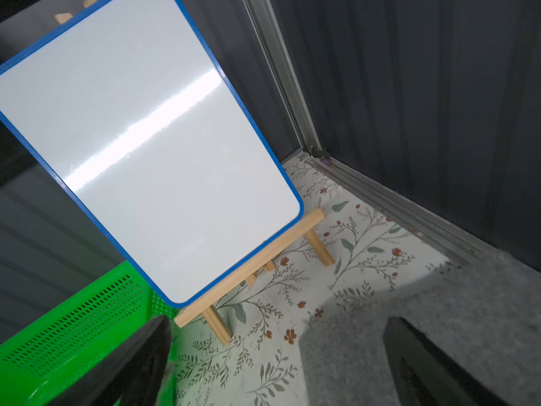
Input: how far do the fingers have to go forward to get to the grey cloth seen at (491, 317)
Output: The grey cloth seen at (491, 317) is 7.4 cm ahead.
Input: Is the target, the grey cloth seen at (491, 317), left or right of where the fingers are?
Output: Right, as far as I can tell.
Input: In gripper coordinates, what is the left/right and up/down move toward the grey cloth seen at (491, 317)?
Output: The alignment correction needed for the grey cloth seen at (491, 317) in the gripper's own frame is 18.4 cm to the right and 8.8 cm down.
